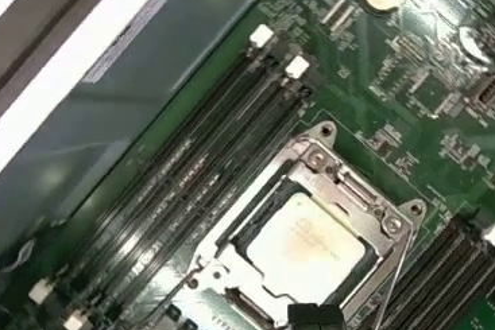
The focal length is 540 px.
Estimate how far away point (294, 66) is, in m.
0.23
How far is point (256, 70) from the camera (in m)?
0.24
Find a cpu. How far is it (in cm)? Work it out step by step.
Pixel: (306, 245)
Edges: (271, 292), (334, 217)
Size in pixels = sqrt((334 - 271)**2 + (292 - 217)**2) = 98 px
True size ~ 4.4 cm
Depth = focal length * true size / size in pixels = 540 * 4.4 / 98 = 24.2 cm
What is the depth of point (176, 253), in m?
0.25
